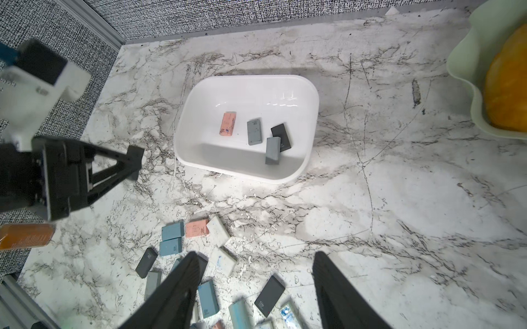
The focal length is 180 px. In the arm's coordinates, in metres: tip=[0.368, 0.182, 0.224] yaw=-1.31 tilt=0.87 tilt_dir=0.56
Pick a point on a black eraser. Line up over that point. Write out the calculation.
Black eraser: pixel (271, 292)
Going straight down, the gripper lands at: (302, 243)
Offset right in the image ~ -0.048 m
Offset up in the image ~ -0.064 m
Image right, in the arm's axes = (cos(yaw), sin(yaw)) = (cos(-1.31), sin(-1.31)) = (0.258, -0.966)
Image up, in the arm's axes = (-sin(yaw), cos(yaw)) = (0.966, 0.258)
Move = offset right * image right + offset up * image up = -0.048 * (0.258, -0.966) + (-0.064) * (0.966, 0.258) = (-0.074, 0.030) m
New position = tip + move = (0.368, 0.182) + (-0.074, 0.030) = (0.294, 0.212) m
Length of the move = sqrt((-0.074)**2 + 0.030**2) = 0.080 m
Lined up before moving (within 0.02 m)? 0.080 >= 0.02, so no
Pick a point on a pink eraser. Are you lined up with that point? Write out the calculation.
Pink eraser: pixel (229, 115)
Going straight down, the gripper lands at: (302, 243)
Offset right in the image ~ -0.132 m
Offset up in the image ~ 0.227 m
Image right, in the arm's axes = (cos(yaw), sin(yaw)) = (cos(-1.31), sin(-1.31)) = (0.258, -0.966)
Image up, in the arm's axes = (-sin(yaw), cos(yaw)) = (0.966, 0.258)
Move = offset right * image right + offset up * image up = -0.132 * (0.258, -0.966) + 0.227 * (0.966, 0.258) = (0.185, 0.186) m
New position = tip + move = (0.368, 0.182) + (0.185, 0.186) = (0.553, 0.368) m
Length of the move = sqrt(0.185**2 + 0.186**2) = 0.262 m
Lined up (within 0.02 m)? 0.262 >= 0.02, so no
